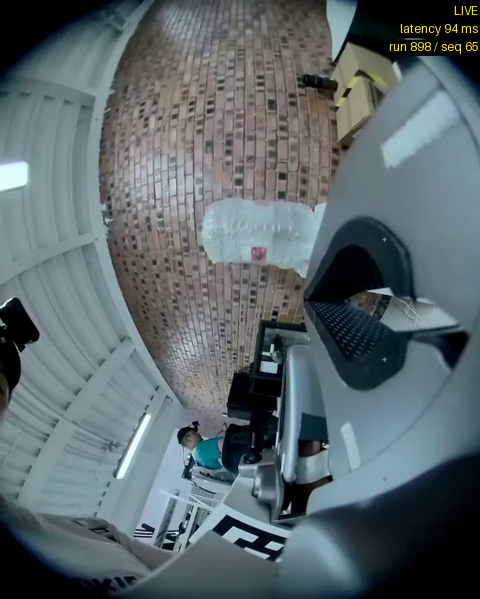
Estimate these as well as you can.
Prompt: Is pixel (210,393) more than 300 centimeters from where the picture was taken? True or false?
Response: False

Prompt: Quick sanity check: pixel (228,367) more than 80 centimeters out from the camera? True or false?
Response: True

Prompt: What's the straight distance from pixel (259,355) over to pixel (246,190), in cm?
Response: 96.9 centimeters

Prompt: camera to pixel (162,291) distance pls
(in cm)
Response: 110.8 centimeters

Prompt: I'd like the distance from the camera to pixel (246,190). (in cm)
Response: 67.2 centimeters

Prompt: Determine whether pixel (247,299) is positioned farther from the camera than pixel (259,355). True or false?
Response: True

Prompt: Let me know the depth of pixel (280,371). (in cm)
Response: 79.6 centimeters

